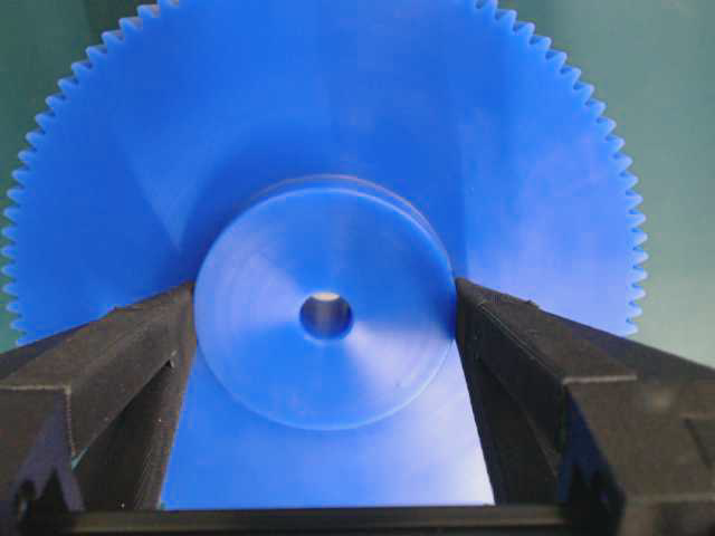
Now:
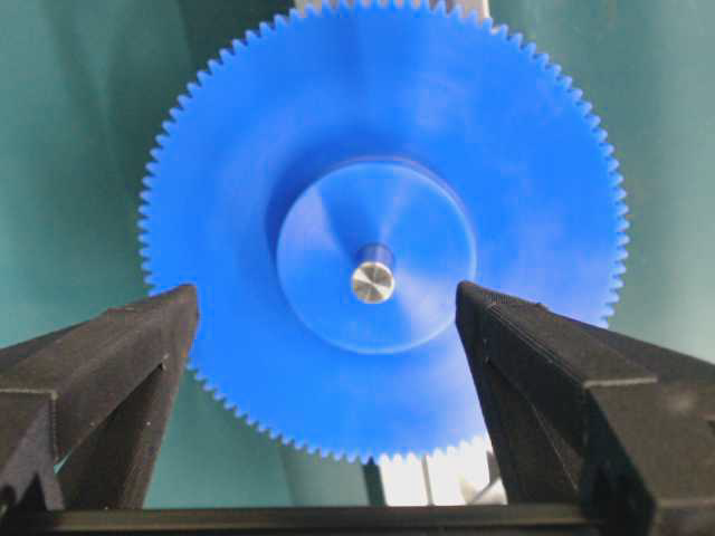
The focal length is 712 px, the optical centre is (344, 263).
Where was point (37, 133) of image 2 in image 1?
out of view
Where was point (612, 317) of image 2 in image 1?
hidden
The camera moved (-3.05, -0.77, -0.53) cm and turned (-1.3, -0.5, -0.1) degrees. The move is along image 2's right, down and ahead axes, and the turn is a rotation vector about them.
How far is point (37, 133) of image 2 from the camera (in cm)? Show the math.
Same point in image 1: out of view, so can't triangulate
Depth by eye ~ 26.9 cm
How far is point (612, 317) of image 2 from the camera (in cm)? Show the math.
Same point in image 1: hidden, so can't triangulate
Depth by eye ~ 28.0 cm
